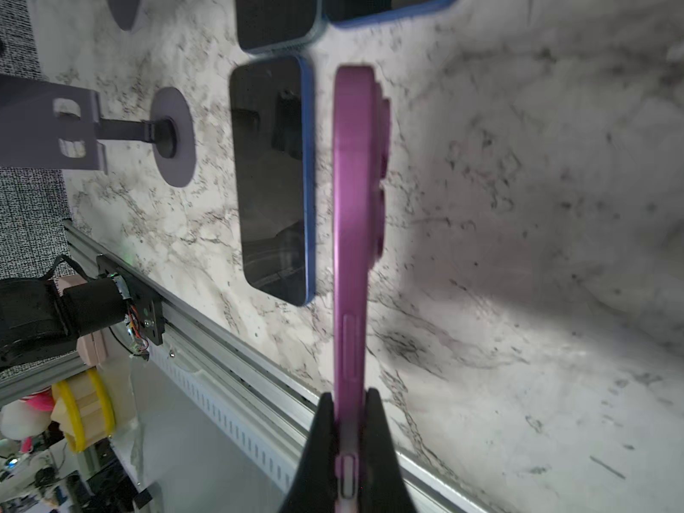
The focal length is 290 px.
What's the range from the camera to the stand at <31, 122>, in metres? It's 0.203 m away.
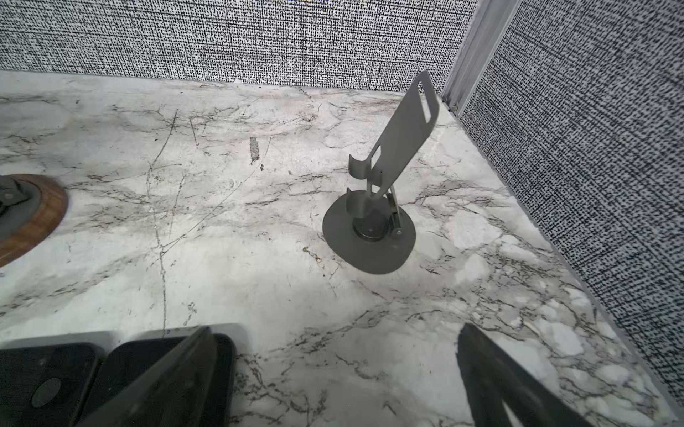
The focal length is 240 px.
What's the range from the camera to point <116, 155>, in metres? It's 0.243 m away.
